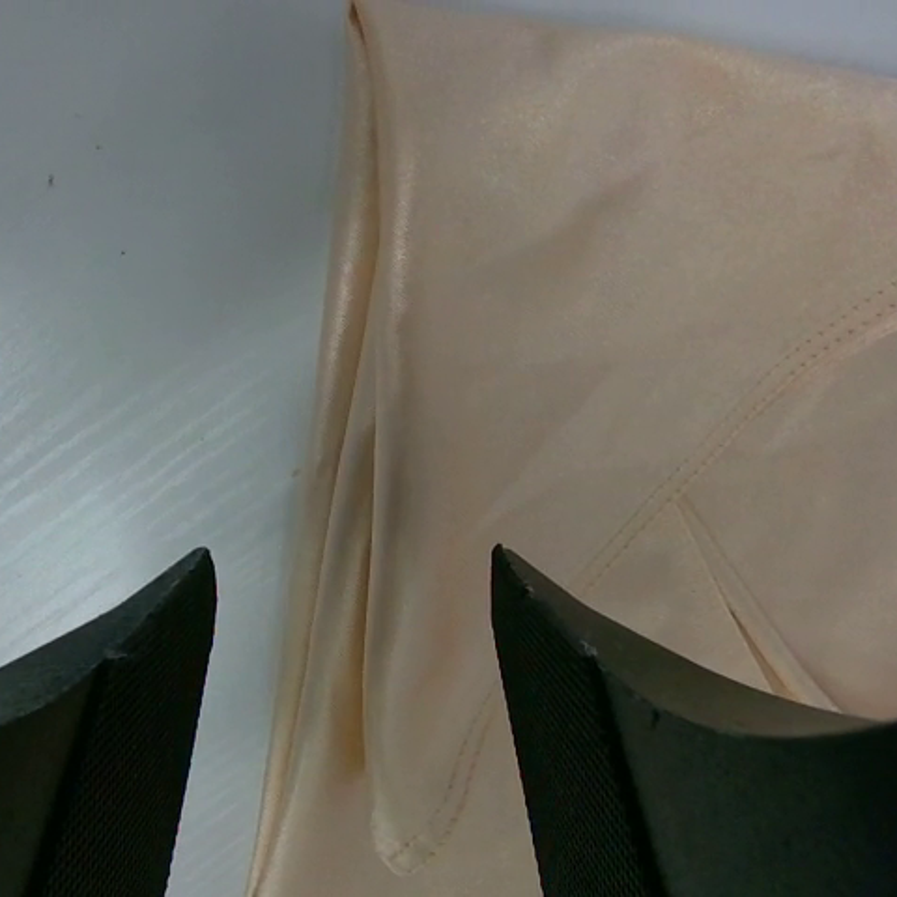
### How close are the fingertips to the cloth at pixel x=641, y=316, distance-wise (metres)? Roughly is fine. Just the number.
0.10

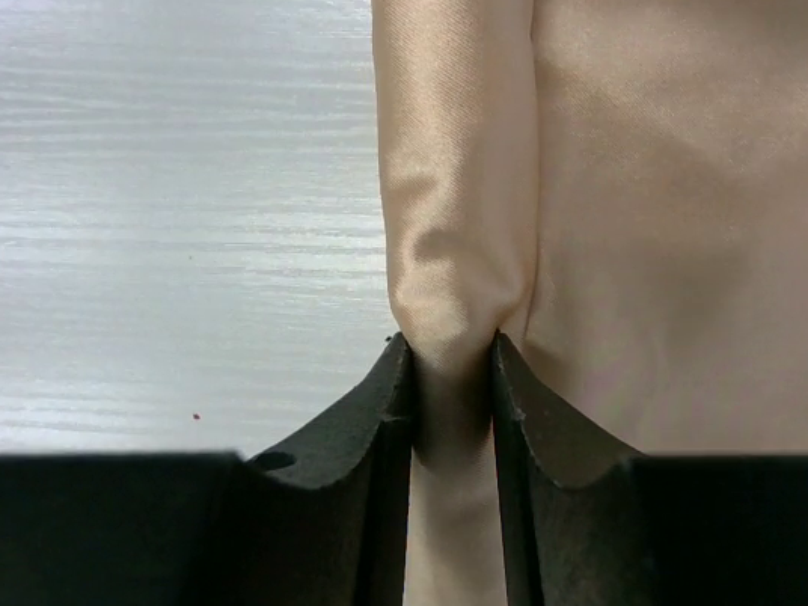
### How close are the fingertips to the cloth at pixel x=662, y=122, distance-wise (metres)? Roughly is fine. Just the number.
0.08

